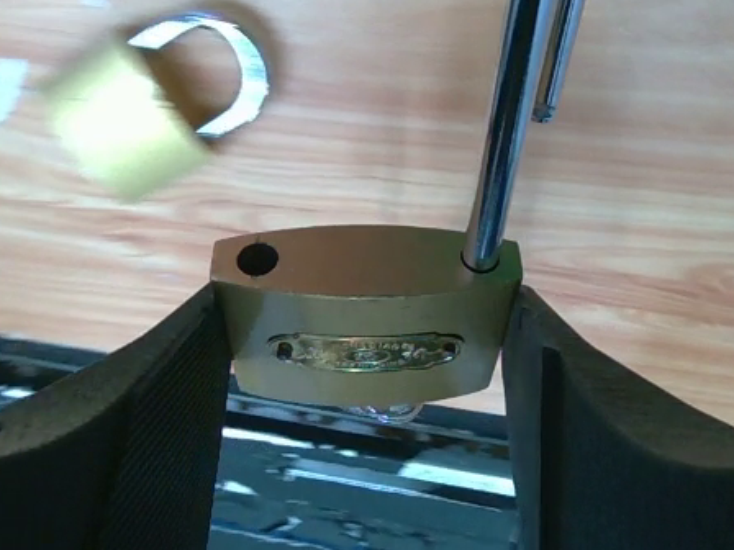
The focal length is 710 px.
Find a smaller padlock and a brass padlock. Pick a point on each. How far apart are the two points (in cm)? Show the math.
Smaller padlock: at (135, 143), depth ≈ 22.2 cm
Brass padlock: at (366, 323), depth ≈ 12.8 cm
Offset in the image plane ≈ 8.8 cm
Depth offset = 22.2 - 12.8 = 9.4 cm
Straight-line distance = √(offset in the image plane² + depth offset²) = √(8.8² + 9.4²) = 12.9 cm
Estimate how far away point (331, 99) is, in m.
0.22
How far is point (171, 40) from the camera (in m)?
0.22
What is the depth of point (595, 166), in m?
0.22
